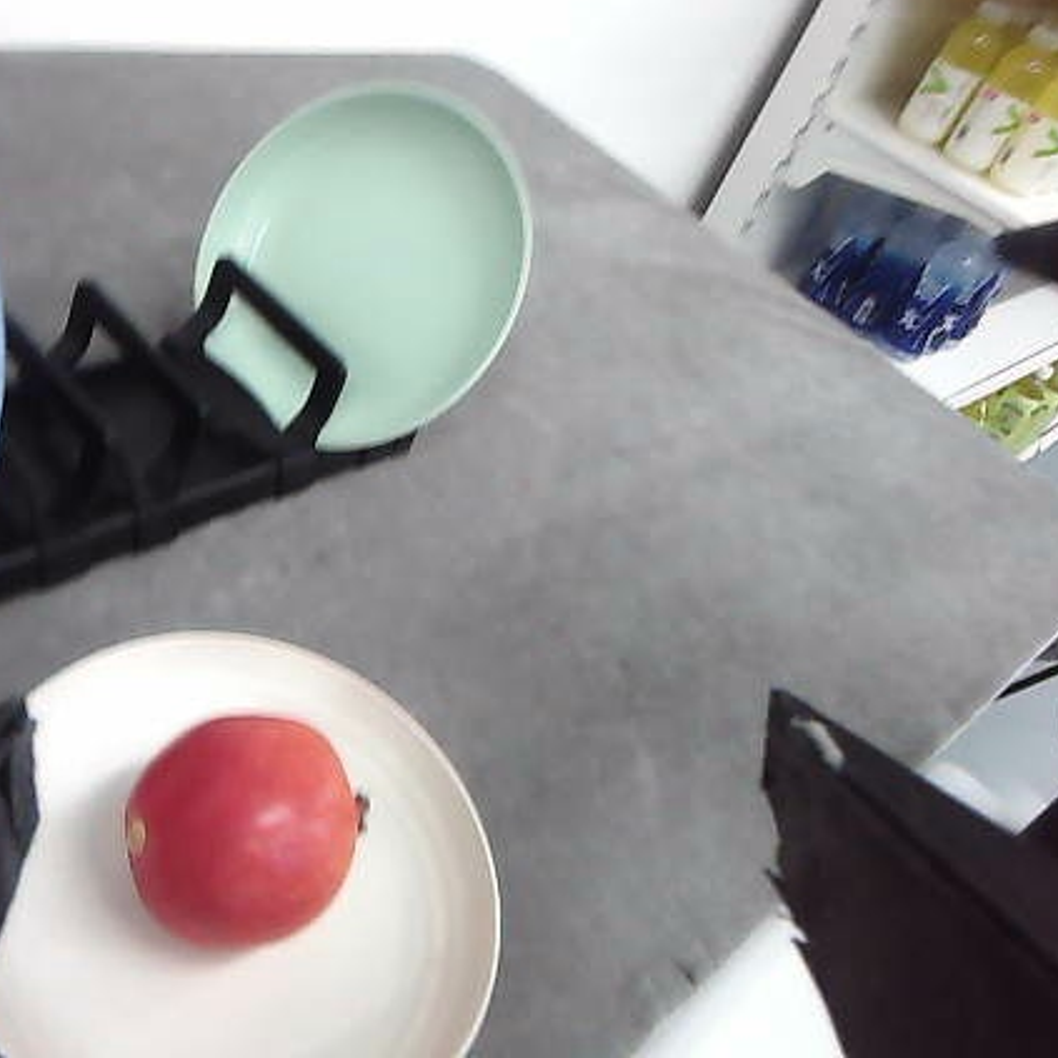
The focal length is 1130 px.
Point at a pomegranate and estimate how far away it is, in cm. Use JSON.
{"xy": [246, 814], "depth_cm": 37.7}
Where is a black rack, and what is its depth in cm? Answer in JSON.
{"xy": [206, 456], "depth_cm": 58.1}
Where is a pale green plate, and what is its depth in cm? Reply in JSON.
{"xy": [378, 208], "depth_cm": 64.9}
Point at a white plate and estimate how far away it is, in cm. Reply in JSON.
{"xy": [388, 976], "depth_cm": 42.2}
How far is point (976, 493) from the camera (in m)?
0.865
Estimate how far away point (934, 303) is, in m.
1.792
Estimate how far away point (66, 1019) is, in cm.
37.5
